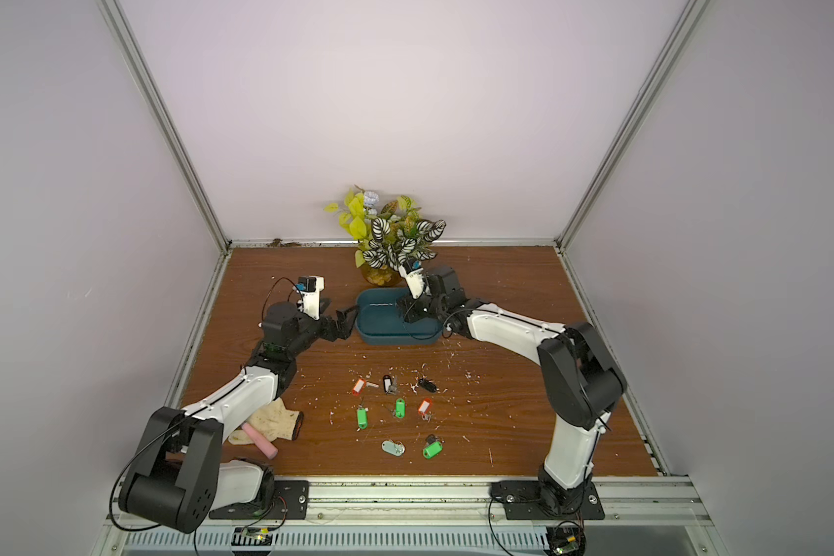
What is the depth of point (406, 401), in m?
0.891
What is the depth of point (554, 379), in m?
0.510
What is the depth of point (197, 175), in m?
1.067
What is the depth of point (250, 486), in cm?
62.2
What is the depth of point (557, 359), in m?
0.500
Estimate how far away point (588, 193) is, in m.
1.087
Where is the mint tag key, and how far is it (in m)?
(389, 446), 0.820 m
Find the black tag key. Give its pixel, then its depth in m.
(388, 387), 0.909 m
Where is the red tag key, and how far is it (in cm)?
(424, 409), 87.3 cm
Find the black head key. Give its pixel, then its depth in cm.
(425, 384), 91.3 cm
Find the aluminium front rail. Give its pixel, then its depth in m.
(359, 502), 0.766 m
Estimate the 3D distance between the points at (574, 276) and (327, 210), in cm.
85.5
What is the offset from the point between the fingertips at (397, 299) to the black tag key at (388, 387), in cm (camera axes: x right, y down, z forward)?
-2.5, 22.1, -4.0
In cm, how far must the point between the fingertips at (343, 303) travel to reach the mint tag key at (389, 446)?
34.5
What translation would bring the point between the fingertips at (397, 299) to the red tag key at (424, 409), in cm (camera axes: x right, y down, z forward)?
6.0, 26.2, -7.7
